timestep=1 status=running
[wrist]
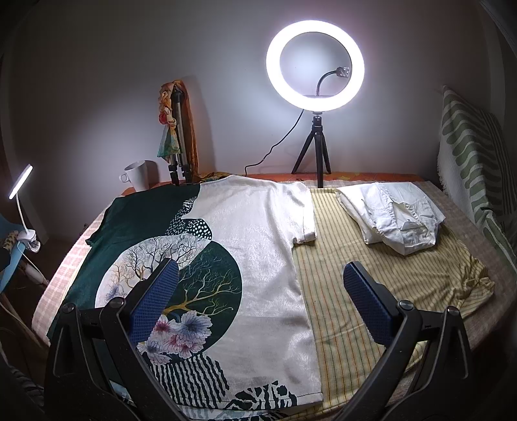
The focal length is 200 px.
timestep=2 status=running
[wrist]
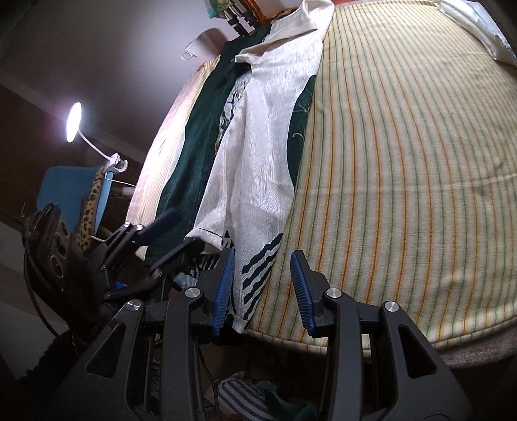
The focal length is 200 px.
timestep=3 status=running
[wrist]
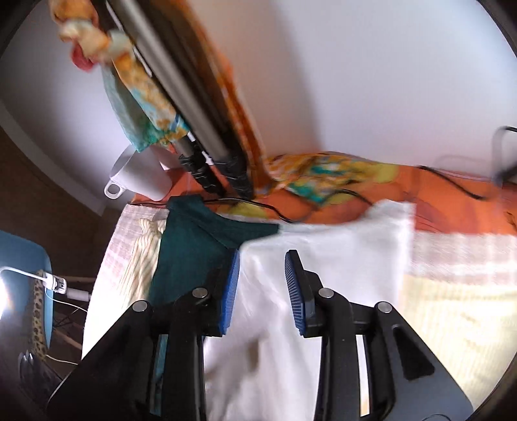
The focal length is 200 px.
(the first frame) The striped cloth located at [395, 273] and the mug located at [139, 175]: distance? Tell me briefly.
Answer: ~0.754 m
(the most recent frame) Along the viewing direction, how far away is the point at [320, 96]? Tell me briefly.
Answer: The camera is 0.164 m from the point at [320, 96].
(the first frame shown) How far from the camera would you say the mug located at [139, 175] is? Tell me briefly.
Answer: Its depth is about 0.586 m.
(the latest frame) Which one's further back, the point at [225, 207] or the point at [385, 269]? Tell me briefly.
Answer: The farther one is the point at [225, 207].
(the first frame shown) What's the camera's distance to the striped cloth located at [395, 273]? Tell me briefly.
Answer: Looks like 0.276 m.
